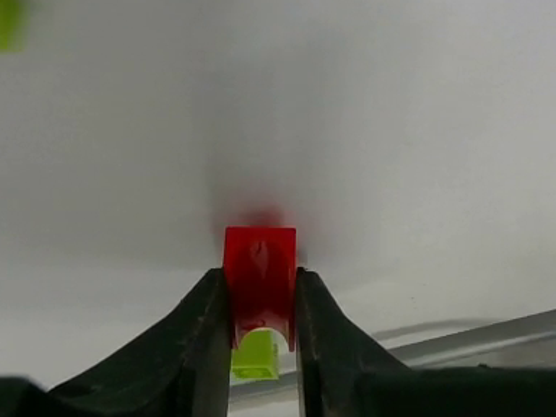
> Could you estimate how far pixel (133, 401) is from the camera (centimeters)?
~6 centimeters
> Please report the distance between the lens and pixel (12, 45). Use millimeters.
~82 millimeters
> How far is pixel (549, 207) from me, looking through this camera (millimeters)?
~127 millimeters
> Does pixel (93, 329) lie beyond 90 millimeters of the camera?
Yes
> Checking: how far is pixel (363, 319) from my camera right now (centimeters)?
~19 centimeters
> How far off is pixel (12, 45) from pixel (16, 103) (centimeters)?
~2 centimeters
